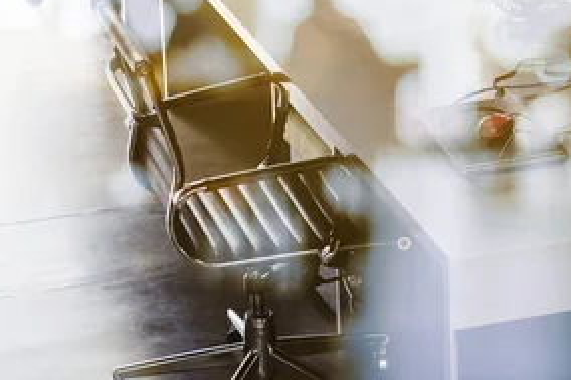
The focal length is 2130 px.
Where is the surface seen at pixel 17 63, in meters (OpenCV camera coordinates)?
(-0.80, -0.38, 6.37)

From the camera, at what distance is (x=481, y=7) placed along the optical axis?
14.3 ft

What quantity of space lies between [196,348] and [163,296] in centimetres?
27

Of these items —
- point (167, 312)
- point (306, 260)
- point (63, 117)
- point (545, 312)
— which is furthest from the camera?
point (63, 117)

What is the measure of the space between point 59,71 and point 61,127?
0.42 meters

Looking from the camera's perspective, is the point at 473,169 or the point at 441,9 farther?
the point at 441,9

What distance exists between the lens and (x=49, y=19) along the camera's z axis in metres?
6.69

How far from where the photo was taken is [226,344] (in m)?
4.53

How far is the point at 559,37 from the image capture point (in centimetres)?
414

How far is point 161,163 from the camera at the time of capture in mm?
4271

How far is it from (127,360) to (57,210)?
0.84 m

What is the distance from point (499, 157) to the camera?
3.64 m

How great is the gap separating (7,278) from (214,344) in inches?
24.8

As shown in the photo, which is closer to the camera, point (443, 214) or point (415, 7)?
point (443, 214)

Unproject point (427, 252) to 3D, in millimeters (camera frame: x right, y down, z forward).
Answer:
(230, 101, 3459)

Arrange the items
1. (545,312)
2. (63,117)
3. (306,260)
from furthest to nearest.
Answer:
(63,117) → (306,260) → (545,312)

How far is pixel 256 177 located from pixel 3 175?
69.1 inches

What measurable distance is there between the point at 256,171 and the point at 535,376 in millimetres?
651

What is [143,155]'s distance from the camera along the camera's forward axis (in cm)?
435

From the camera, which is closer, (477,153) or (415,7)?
(477,153)

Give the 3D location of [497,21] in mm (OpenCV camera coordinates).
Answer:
(429, -341, 4286)

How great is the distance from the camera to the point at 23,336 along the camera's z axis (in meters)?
4.84

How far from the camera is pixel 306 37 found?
14.2 ft
